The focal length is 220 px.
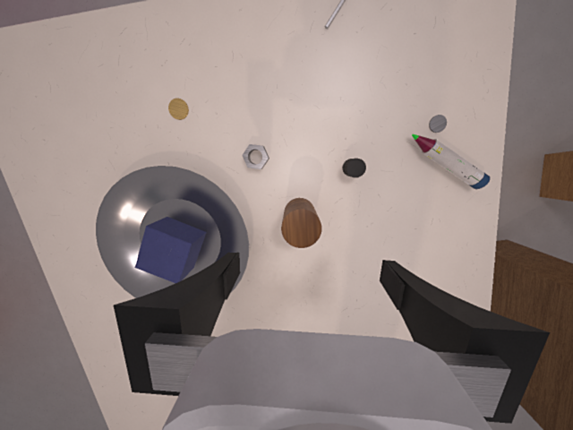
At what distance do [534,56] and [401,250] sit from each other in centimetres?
146.7

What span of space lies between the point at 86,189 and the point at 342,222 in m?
0.32

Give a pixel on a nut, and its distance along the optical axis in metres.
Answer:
(248, 154), 0.251 metres

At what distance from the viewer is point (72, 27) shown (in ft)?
0.78

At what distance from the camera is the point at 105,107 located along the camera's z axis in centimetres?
25.4

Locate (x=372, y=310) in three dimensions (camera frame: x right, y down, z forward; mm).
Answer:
(118, 130, 305)

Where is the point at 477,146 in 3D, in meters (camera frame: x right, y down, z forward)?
(0.215, -0.077, 0.252)

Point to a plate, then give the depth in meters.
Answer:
(159, 202), 0.274 meters

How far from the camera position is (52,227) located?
290 millimetres

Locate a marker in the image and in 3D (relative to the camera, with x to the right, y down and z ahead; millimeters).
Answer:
[452,162], at (178, -56, 240)

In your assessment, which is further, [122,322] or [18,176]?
[18,176]

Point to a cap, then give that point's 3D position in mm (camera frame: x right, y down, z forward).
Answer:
(354, 167), at (72, -50, 239)

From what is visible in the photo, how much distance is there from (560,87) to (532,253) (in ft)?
2.60

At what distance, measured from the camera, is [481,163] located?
0.26 metres

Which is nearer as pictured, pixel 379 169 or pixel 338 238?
pixel 379 169

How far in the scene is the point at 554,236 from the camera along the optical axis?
4.013 feet

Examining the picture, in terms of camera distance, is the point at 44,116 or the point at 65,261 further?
the point at 65,261

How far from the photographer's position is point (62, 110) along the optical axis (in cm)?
25.6

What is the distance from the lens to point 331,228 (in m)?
0.28

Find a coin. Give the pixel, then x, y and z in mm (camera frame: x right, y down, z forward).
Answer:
(438, 124), at (167, -100, 246)

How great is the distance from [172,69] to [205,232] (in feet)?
0.61

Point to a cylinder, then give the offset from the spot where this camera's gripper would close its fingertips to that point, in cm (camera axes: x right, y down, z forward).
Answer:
(301,223), offset (-0.2, -2.8, 5.1)

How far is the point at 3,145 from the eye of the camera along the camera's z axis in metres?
0.27
